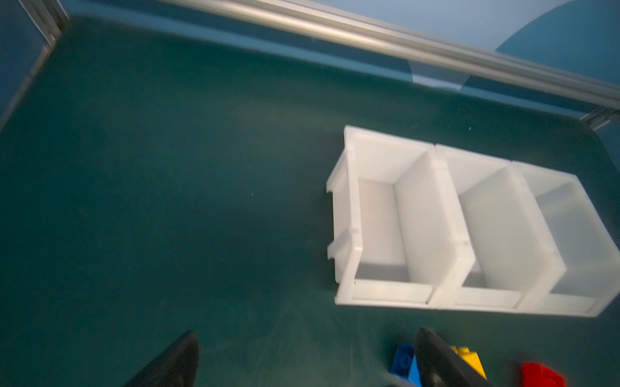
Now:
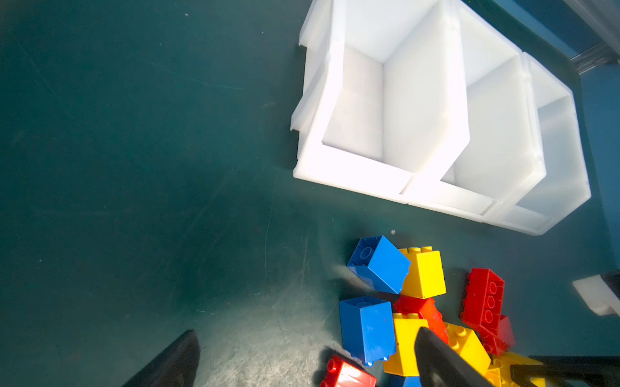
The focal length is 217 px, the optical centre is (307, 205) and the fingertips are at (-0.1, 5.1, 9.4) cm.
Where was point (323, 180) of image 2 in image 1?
[358, 302]
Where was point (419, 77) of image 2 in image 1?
[423, 204]
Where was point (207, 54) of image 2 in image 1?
[265, 216]
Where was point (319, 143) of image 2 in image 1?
[352, 280]
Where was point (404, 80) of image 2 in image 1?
[412, 202]
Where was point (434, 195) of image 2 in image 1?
[460, 299]
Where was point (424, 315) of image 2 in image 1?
out of view
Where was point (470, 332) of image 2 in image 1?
out of view
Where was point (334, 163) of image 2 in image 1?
[365, 290]
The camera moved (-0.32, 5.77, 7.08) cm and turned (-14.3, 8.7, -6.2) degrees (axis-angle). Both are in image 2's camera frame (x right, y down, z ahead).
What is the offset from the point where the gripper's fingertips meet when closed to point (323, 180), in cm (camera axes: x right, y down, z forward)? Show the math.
In image 1: (358, 302)
Lens distortion: small, but non-square pixels can throw off triangulation
Estimated depth ~ 17.6 cm
Right of the camera = (x - centre x) * depth / focal length = (323 - 307) * 17.6 / 217 = 1.3 cm
Down from the camera = (y - centre y) * depth / focal length = (180 - 205) * 17.6 / 217 = -2.0 cm
Offset = (right, down, depth) - fingertips = (1.3, -2.0, 17.6) - (-0.1, 5.1, 9.4) = (1.4, -7.1, 8.2) cm
Between the fingers? no
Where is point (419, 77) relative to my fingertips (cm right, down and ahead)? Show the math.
In image 1: (423, 204)
Lens distortion: small, but non-square pixels can throw off triangulation
Estimated depth ~ 21.0 cm
Right of the camera ~ 10.9 cm
Down from the camera ~ -11.6 cm
Offset = (right, down, depth) - fingertips = (10.9, -11.6, 21.0) - (-0.1, 5.1, 9.4) = (11.0, -16.7, 11.6) cm
Between the fingers? no
